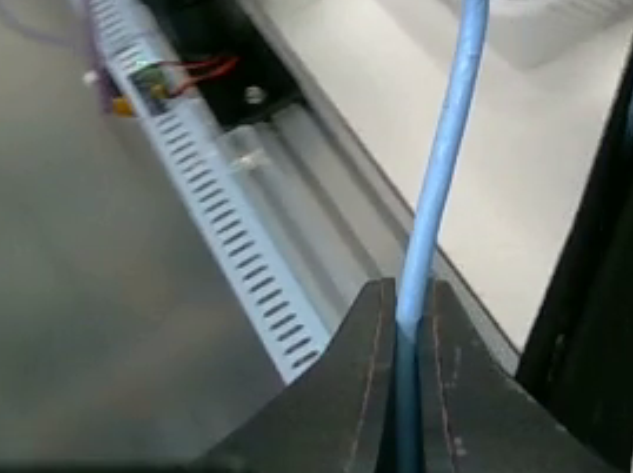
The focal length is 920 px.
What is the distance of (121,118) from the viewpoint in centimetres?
74.0

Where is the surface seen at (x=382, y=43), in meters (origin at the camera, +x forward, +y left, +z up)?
(0.724, -0.053, 0.154)

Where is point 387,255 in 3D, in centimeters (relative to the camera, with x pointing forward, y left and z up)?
(61.3, -4.8, -1.2)

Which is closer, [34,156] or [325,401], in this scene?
[325,401]

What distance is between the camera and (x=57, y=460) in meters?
0.585

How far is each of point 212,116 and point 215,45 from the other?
59 mm

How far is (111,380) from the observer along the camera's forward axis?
2.006ft

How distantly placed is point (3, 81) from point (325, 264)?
0.353 m

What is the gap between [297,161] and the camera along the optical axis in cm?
67.5

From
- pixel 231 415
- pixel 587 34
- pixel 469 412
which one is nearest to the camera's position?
pixel 469 412

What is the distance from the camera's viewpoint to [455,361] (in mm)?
103

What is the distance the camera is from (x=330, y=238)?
63.0 cm

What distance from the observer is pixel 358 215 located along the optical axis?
63.7cm

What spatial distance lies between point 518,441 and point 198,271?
57.0 cm

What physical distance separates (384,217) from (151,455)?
0.697 ft

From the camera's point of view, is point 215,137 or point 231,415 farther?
point 215,137

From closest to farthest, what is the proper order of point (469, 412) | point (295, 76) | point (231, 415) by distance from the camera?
point (469, 412), point (231, 415), point (295, 76)

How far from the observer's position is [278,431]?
8.6cm

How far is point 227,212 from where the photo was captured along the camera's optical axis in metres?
0.663

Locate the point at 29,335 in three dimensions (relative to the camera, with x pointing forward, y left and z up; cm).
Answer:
(64.6, 19.2, -6.6)

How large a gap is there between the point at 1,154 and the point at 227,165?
192 mm

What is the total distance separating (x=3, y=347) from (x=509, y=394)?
0.600m
